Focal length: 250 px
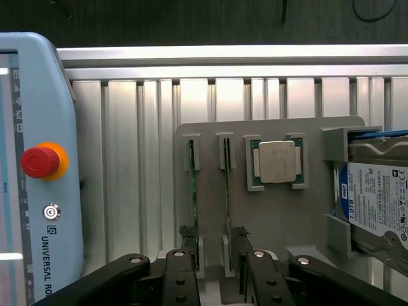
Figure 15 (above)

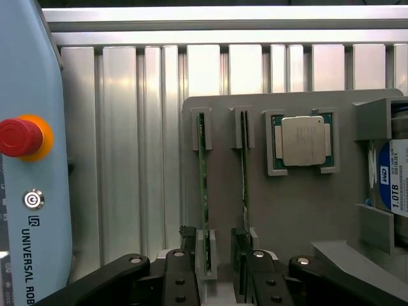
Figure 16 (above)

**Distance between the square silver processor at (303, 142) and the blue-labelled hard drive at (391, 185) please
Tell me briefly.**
Best guess: 75 mm.

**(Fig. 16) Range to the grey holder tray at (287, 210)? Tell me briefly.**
233 mm from the camera.

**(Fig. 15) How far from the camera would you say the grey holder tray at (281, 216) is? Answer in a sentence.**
It's about 274 mm away.

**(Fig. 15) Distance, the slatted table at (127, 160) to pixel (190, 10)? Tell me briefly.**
roughly 1069 mm

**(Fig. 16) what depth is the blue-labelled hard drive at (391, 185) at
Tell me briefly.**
200 mm, roughly.

